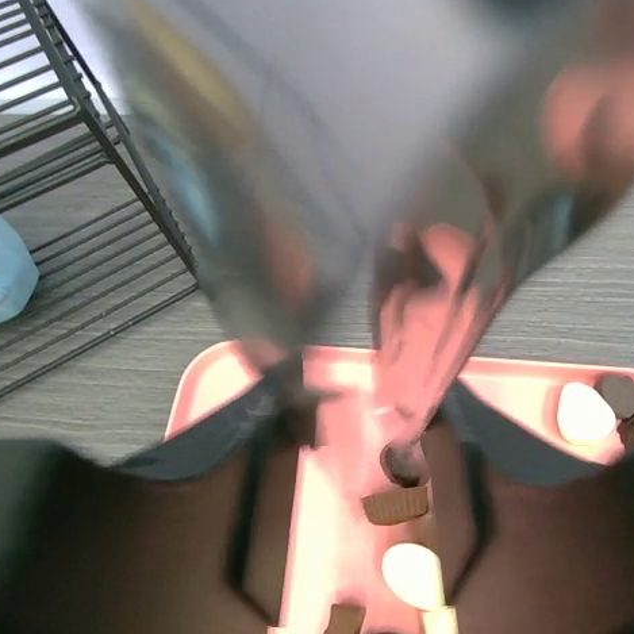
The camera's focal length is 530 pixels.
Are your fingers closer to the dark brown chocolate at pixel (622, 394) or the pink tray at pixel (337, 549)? The pink tray.
